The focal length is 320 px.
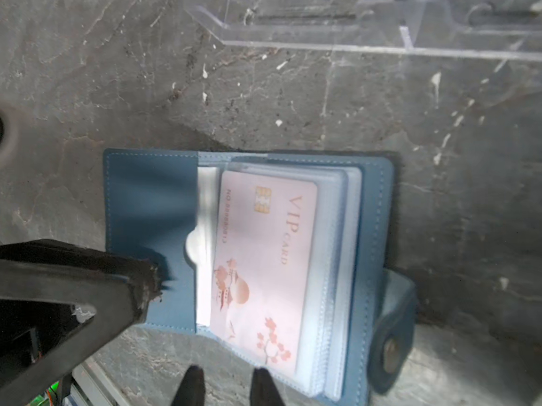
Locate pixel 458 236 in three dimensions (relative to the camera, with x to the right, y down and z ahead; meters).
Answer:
(0.065, 0.011, 0.123)

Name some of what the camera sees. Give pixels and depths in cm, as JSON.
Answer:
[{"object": "open holder", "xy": [147, 202], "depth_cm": 17.8}, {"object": "pink card", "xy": [265, 261], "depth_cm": 15.6}]

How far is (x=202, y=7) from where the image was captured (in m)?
0.184

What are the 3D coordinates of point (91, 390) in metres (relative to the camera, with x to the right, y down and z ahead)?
(-0.168, 0.165, 0.277)

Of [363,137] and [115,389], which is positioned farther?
[115,389]

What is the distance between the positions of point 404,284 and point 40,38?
0.406 metres

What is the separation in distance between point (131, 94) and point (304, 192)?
161 millimetres

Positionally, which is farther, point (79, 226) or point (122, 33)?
point (79, 226)

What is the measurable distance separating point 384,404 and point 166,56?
216 millimetres

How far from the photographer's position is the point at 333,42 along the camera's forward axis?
0.467 ft

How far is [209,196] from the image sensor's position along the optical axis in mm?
174

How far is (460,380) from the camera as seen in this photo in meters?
0.125

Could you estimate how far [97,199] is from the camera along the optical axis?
0.260 m

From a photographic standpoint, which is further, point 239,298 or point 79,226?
point 79,226

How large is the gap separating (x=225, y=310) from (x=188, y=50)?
148 mm

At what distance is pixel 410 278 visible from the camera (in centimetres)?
13.1

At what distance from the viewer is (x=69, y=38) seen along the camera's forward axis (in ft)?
0.904

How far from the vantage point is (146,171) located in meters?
0.175
